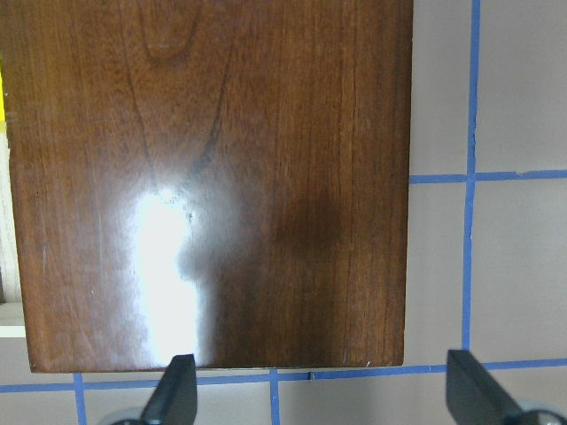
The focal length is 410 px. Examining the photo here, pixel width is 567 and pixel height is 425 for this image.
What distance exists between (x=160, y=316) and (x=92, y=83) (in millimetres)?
157

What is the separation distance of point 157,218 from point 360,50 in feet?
0.554

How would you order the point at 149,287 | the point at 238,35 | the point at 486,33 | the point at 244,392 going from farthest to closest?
the point at 244,392 > the point at 486,33 > the point at 149,287 > the point at 238,35

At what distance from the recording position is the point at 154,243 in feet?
0.891

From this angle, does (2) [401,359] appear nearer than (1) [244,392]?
Yes

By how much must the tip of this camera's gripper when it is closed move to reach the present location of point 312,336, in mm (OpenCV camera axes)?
(6, 28, 124)

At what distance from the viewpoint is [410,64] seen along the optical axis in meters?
0.260

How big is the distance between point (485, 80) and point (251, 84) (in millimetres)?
341

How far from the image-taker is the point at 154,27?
0.253 m

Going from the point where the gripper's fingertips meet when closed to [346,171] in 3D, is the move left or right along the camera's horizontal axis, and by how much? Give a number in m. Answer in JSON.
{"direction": "right", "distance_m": 0.027}

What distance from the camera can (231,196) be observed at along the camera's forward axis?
0.269 meters

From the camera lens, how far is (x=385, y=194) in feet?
0.891

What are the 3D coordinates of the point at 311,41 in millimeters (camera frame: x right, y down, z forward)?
(16, -108, 257)

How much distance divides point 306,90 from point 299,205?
0.242ft

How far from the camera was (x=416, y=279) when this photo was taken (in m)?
0.505

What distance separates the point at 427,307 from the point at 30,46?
475 millimetres

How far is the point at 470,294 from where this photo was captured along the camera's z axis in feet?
1.672

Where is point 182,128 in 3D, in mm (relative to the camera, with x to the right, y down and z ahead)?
(-66, -54, 262)

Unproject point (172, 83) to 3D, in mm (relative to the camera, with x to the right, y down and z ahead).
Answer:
(-71, -82, 258)

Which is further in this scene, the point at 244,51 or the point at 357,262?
the point at 357,262

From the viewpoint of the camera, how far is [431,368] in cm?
52.1

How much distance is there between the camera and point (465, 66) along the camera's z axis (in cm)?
47.3

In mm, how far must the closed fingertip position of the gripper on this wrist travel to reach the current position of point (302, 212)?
126

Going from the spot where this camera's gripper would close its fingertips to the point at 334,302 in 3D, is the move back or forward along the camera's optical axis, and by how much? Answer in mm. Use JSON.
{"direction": "forward", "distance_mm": 121}

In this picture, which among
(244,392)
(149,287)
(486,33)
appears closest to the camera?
(149,287)

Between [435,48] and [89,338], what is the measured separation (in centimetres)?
45.2

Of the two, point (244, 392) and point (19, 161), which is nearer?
point (19, 161)
